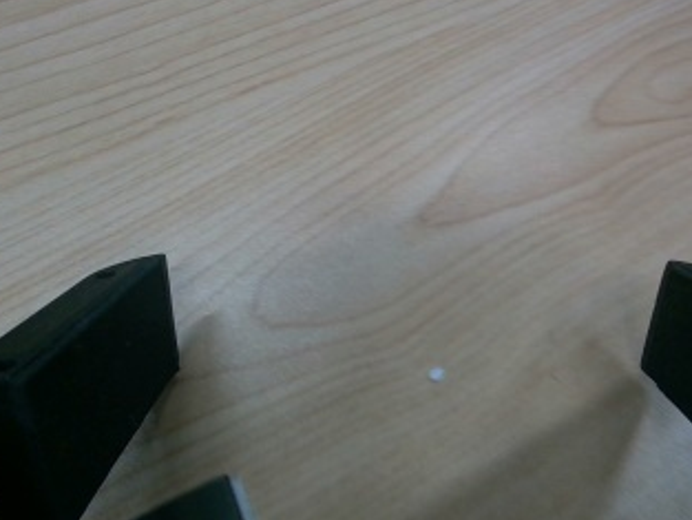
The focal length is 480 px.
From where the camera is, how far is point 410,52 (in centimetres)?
13.6

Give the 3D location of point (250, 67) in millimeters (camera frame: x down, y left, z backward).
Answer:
(-54, 27, -135)

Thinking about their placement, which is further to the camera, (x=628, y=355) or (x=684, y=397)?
(x=628, y=355)

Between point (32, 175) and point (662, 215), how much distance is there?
15.6cm

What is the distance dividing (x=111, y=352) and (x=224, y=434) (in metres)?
0.034

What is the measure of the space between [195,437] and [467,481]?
0.054m

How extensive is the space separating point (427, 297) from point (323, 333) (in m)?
0.024

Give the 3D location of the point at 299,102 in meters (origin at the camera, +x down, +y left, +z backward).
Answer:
(-0.042, 0.012, -0.130)

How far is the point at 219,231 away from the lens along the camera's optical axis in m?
0.115

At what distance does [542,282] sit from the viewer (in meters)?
0.107

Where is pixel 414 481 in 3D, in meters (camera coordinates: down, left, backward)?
(0.042, -0.013, -0.091)

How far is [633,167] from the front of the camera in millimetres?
119

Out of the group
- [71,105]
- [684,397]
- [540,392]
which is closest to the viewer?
[684,397]

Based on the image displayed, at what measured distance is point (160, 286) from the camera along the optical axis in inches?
3.25

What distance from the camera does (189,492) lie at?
0.300 ft

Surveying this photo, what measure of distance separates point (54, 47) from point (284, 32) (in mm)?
66

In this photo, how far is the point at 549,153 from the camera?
12.1 cm

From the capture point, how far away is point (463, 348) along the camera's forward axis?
10.2 centimetres

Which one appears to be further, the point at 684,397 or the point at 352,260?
the point at 352,260

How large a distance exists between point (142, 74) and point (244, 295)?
74 mm

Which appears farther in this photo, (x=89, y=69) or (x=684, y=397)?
(x=89, y=69)

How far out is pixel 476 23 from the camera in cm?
14.1

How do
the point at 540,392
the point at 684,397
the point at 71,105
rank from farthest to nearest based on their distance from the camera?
the point at 71,105, the point at 540,392, the point at 684,397
